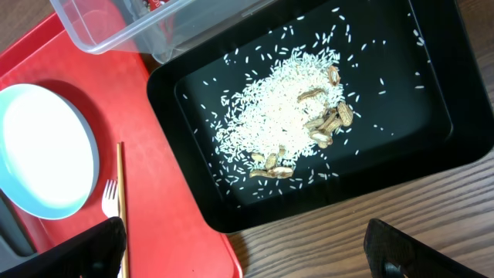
To grab the black tray @ [434, 120], do I steer left or right?
a) right
b) left
Answer: a)
To grab the red serving tray @ [177, 248], do I steer left or right?
a) right
b) left
Answer: b)
To grab the plate @ [49, 147], do I steer left or right?
a) left
b) right
Answer: a)
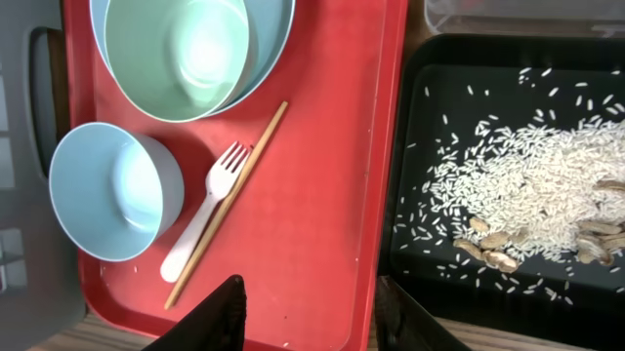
To grab the bowl @ [115, 175], do I steer left or right?
a) left
b) right
Answer: a)
To grab the red serving tray @ [296, 240], do I steer left or right?
a) left
b) right
Answer: a)
To grab the black tray @ [456, 61], do I steer left or right?
a) right
b) left
Answer: a)
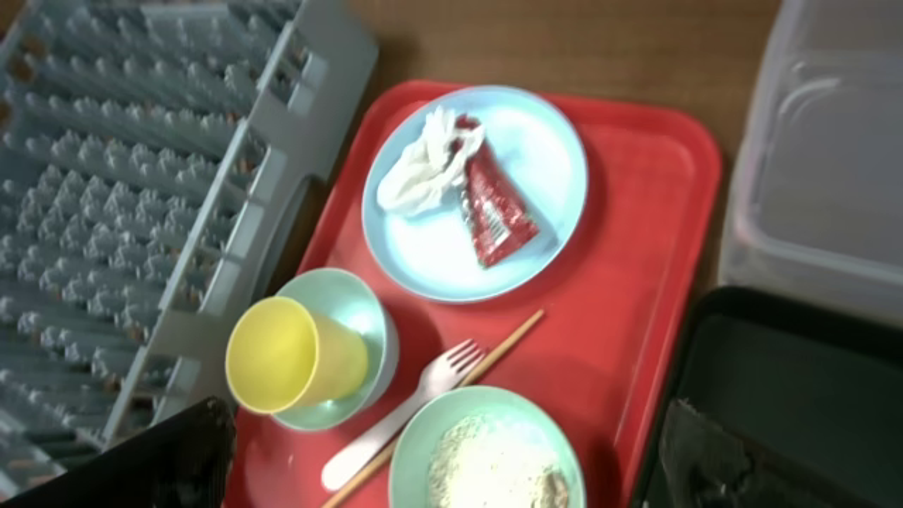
To grab the red serving tray @ [587, 364], do I steer left or right?
a) right
b) left
Answer: a)
To grab the plate @ [421, 247], do I steer left or right?
a) left
b) right
Answer: a)
To grab the bowl @ [328, 289], do I steer left or right?
a) right
b) left
Answer: b)
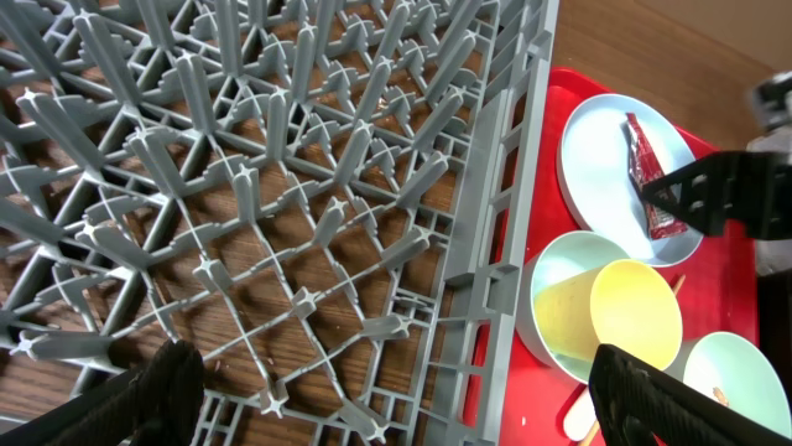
To grab the plate @ [598, 191], do I steer left or right?
a) left
b) right
Answer: b)
